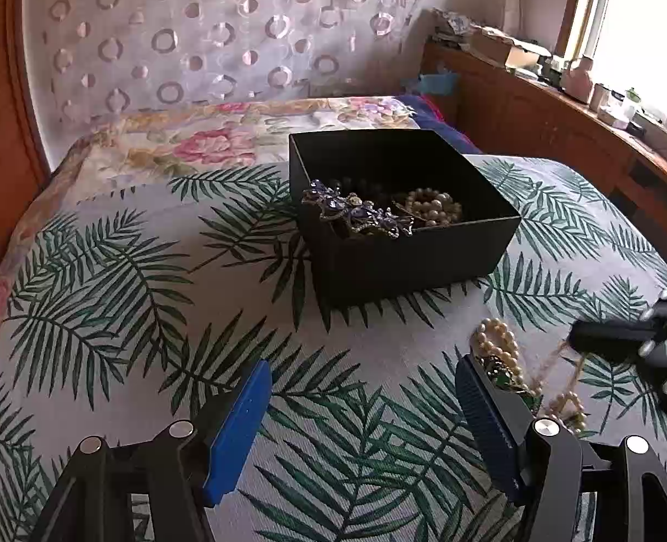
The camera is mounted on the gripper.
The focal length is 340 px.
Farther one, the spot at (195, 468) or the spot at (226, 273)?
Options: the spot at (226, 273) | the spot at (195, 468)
the spot at (226, 273)
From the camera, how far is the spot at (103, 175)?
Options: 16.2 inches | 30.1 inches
30.1 inches
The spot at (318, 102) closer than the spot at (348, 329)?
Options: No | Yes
No
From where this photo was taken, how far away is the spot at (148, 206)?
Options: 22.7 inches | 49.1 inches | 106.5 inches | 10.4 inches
10.4 inches
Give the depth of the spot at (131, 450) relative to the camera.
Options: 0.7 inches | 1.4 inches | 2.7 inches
2.7 inches
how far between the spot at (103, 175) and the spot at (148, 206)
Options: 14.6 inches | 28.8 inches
28.8 inches
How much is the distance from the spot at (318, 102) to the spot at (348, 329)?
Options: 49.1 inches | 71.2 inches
49.1 inches
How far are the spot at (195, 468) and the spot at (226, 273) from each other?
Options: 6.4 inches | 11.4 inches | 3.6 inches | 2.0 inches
6.4 inches
